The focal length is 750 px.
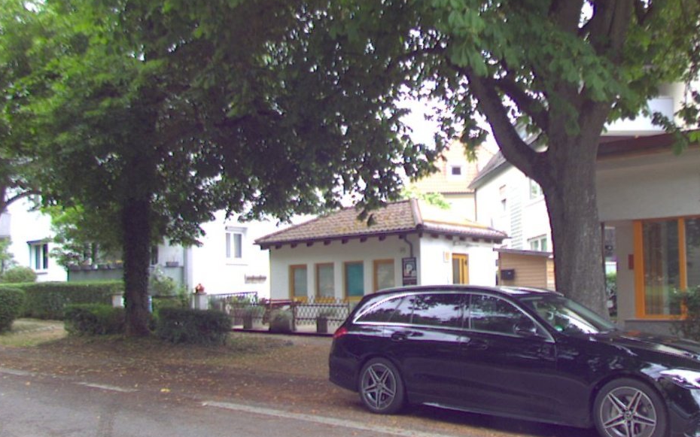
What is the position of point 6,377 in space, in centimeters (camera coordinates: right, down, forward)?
(-557, 251, 1228)

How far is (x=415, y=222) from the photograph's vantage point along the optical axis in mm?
20774

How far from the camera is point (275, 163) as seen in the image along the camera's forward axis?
17.9 meters

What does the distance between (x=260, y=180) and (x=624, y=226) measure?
9209mm

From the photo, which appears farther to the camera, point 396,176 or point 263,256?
point 263,256

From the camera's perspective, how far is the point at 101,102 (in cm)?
1217

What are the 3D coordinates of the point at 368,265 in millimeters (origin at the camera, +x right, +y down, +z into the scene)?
(554, 1343, 22079)

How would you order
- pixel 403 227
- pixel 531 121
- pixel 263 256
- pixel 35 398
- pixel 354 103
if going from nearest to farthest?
1. pixel 35 398
2. pixel 354 103
3. pixel 531 121
4. pixel 403 227
5. pixel 263 256

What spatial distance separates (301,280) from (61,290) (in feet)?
30.6

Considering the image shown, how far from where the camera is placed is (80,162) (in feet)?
43.4

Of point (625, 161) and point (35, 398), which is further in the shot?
point (625, 161)

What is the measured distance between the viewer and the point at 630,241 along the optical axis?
16221mm

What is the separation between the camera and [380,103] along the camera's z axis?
11.7 metres

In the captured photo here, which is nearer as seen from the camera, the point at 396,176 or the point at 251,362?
the point at 251,362

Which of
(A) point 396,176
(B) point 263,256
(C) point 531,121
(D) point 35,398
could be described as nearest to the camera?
(D) point 35,398

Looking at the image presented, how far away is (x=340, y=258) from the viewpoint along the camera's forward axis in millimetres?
22794

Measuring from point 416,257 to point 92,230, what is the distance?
8.68 meters

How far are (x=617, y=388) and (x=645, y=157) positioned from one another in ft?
28.8

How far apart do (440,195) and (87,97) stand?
37.6 m

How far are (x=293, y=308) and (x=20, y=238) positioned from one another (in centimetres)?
2058

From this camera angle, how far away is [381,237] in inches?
845

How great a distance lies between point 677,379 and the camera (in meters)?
6.12

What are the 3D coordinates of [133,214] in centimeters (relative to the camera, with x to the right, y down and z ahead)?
(-478, -6, 1684)
